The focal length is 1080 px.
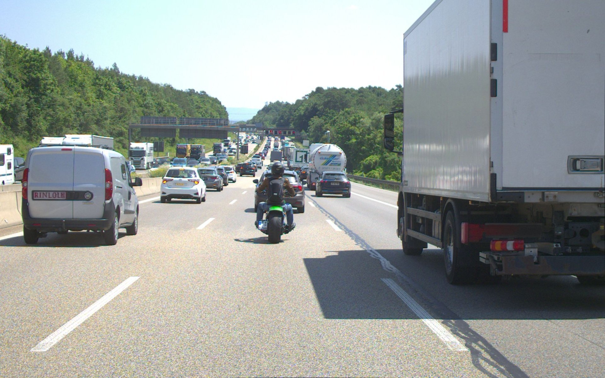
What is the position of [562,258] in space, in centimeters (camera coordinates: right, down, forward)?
(288, 80, 1185)

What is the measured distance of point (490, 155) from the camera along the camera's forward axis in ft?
39.2

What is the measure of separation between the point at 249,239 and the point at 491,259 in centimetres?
995

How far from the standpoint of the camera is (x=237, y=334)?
9.92 m

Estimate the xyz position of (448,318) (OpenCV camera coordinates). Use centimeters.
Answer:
(152, 136, 1106)

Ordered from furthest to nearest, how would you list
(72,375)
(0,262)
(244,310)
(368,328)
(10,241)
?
(10,241) → (0,262) → (244,310) → (368,328) → (72,375)

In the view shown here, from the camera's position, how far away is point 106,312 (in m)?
11.2

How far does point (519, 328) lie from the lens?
10.5 m

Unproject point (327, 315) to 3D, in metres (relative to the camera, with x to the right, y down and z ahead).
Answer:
(0.28, 1.36, 11.30)

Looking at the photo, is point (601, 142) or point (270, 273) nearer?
point (601, 142)

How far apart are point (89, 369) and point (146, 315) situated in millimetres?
2999

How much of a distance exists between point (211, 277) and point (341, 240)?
8.39 meters

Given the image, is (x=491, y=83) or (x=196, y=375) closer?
(x=196, y=375)

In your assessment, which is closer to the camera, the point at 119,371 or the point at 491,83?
the point at 119,371

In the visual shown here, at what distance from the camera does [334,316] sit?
11.3m

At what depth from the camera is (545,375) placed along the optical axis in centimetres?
803

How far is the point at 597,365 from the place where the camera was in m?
8.41

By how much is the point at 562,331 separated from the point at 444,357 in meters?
1.97

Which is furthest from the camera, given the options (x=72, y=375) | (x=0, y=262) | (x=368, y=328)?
(x=0, y=262)

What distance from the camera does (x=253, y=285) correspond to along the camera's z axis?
1395cm

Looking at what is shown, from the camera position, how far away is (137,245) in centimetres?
2017

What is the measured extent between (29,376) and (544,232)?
229 inches

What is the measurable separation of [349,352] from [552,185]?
3.19 metres
